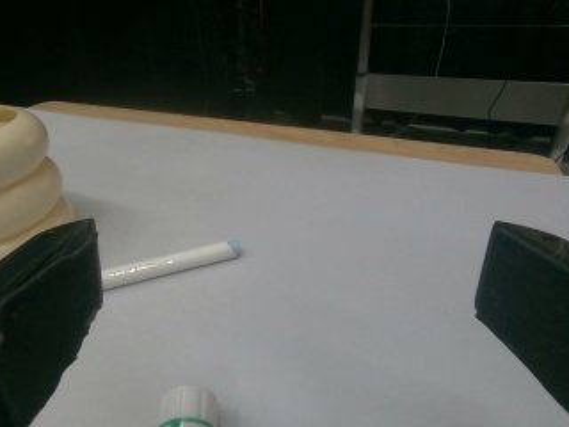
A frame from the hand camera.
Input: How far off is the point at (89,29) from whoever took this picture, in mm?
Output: Its depth is about 1334 mm.
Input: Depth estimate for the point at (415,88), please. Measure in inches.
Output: Roughly 63.3 in.
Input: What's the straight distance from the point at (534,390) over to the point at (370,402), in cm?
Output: Looks like 7.6 cm.
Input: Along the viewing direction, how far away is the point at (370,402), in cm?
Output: 18.1 cm, roughly.
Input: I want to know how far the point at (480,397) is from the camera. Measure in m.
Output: Roughly 0.184 m from the viewpoint.
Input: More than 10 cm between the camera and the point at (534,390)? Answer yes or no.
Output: yes
